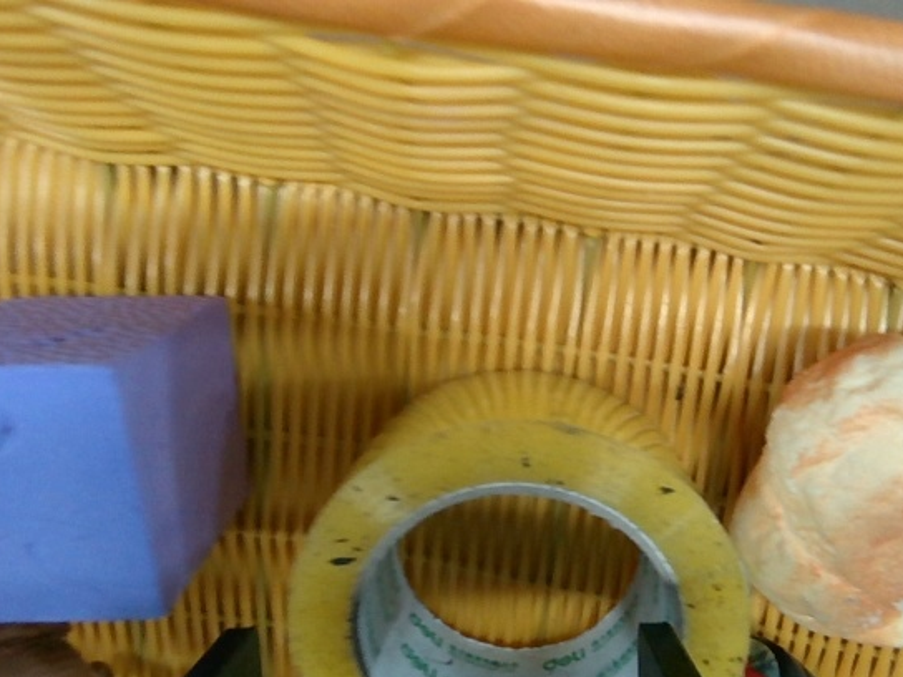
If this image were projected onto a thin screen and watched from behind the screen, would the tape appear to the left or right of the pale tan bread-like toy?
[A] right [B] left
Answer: A
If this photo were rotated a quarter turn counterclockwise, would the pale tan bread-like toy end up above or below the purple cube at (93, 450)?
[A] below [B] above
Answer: B
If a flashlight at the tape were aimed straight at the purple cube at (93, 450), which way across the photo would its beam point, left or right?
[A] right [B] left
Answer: B
